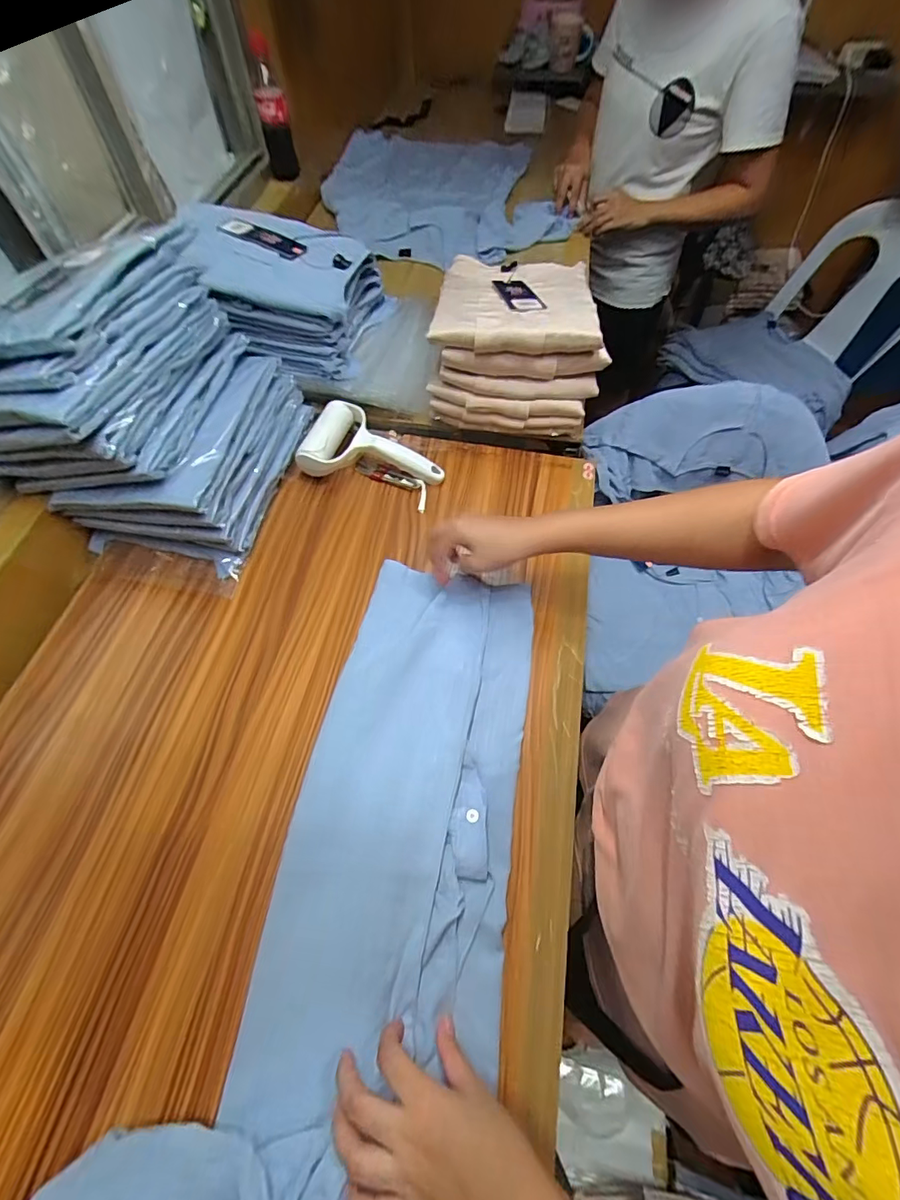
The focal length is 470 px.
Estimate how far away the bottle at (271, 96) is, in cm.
87.0
